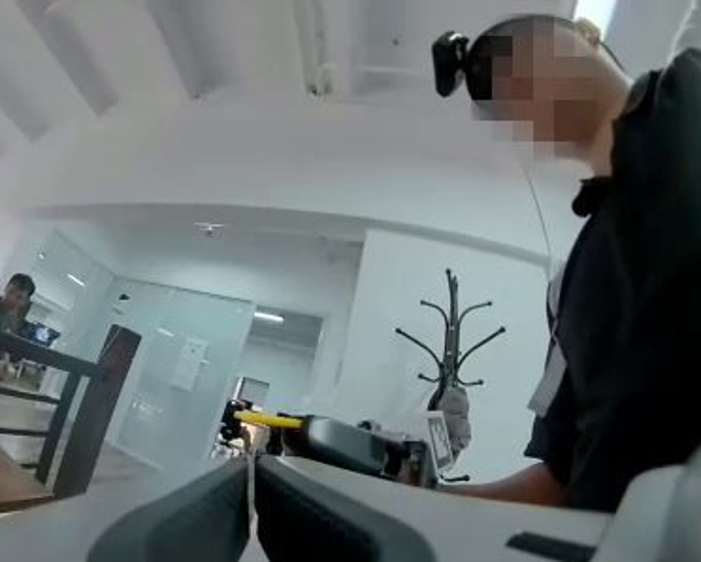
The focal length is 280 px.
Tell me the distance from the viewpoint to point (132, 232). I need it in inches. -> 151.1
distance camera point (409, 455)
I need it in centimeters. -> 24.4
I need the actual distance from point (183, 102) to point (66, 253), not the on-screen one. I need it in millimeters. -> 2775
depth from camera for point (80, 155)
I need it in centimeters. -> 212.4
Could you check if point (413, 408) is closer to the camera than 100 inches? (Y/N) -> Y.
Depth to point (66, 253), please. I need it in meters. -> 2.791
